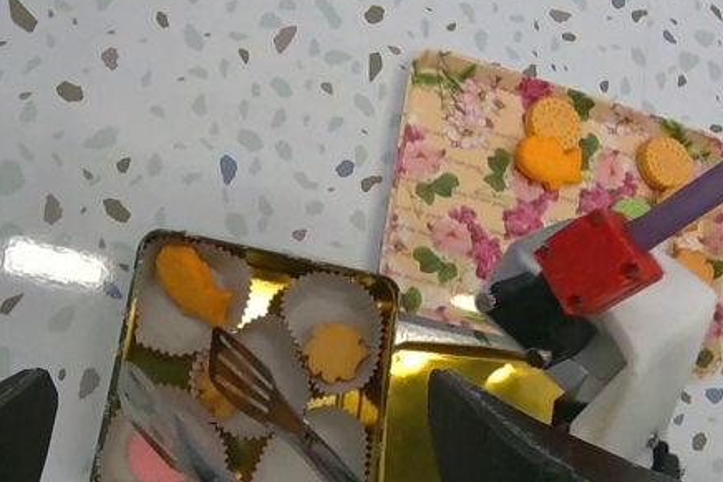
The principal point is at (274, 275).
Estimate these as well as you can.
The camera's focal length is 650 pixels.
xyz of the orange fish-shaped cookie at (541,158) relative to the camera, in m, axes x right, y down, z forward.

(0.209, -0.092, 0.503)

